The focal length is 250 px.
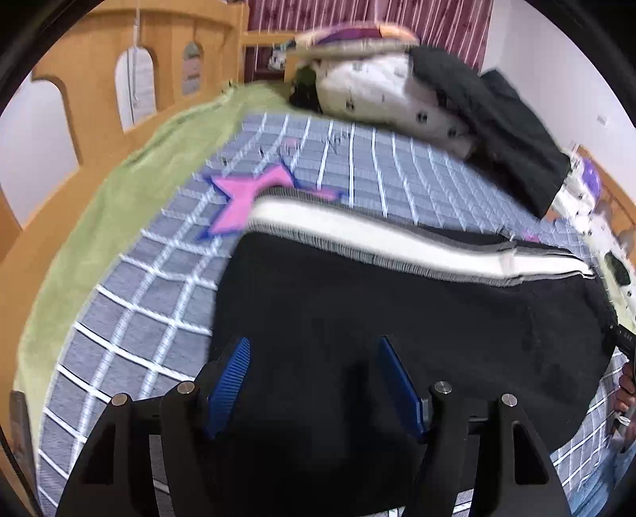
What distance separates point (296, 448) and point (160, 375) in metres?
0.098

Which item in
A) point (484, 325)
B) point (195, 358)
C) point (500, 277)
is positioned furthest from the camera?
point (500, 277)

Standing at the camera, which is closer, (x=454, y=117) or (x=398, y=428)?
(x=398, y=428)

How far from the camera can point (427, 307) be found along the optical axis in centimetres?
17.0

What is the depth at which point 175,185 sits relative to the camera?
26.3 centimetres

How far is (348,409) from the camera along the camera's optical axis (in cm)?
12.0

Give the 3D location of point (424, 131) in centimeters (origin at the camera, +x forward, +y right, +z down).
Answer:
(45.1, 25.3, -33.3)

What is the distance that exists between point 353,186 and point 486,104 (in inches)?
15.86

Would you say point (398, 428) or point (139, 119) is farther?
point (139, 119)

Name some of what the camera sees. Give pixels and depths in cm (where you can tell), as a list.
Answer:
- wooden bed rail (99, 80)
- green sheet (131, 171): 27.4 cm
- grey checked cover (159, 298): 16.4 cm

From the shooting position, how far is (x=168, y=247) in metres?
0.198

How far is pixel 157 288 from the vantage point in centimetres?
16.9

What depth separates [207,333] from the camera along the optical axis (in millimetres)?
157

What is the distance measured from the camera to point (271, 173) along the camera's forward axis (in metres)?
0.302

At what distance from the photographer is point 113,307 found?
0.476 ft

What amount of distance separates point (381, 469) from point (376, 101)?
1.957 ft

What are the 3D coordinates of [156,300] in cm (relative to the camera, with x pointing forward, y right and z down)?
(16.2, -12.4, 1.9)

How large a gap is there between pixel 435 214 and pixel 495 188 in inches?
11.84
